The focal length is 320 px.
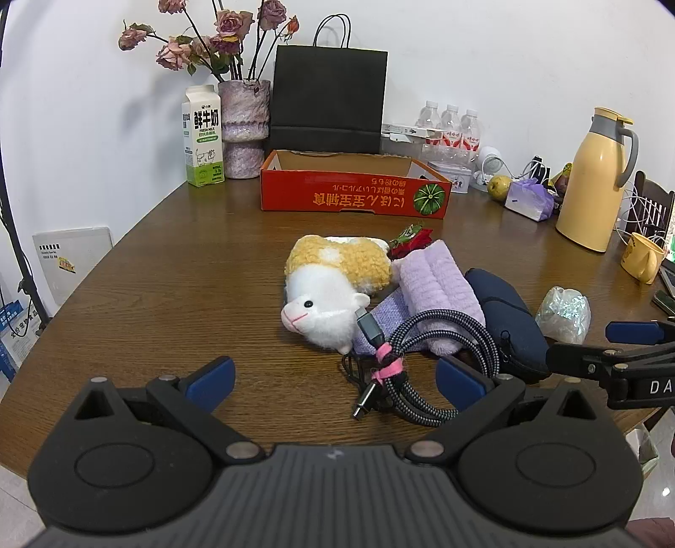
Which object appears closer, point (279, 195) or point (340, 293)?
point (340, 293)

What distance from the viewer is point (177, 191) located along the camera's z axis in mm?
620

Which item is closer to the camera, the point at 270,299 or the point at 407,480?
the point at 407,480

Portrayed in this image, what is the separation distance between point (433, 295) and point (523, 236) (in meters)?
0.405

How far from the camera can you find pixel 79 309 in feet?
0.859

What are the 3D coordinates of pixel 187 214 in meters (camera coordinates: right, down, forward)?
(-0.257, -0.115, 0.494)

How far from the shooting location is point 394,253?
378 mm

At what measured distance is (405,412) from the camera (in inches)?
7.51

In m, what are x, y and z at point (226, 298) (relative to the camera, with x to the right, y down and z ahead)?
(-0.109, 0.017, 0.303)

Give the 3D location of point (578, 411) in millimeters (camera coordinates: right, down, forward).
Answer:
(72, 39, 67)

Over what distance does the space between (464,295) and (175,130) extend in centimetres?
82.9

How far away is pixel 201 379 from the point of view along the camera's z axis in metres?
0.105

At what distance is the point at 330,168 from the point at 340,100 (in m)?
0.163

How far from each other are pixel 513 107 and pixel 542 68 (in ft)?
0.659

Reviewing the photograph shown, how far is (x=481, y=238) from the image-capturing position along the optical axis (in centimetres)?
48.7

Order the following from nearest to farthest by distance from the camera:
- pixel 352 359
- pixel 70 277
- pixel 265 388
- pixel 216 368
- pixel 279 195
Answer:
pixel 216 368 → pixel 265 388 → pixel 352 359 → pixel 279 195 → pixel 70 277

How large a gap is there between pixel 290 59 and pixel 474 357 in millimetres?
684

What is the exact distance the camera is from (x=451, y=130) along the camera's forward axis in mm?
754

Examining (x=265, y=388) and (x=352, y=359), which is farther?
(x=352, y=359)

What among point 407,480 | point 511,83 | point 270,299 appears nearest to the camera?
point 407,480

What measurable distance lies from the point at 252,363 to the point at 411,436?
0.130 meters

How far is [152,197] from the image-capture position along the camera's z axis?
79.8cm

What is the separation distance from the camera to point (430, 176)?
1.953 ft
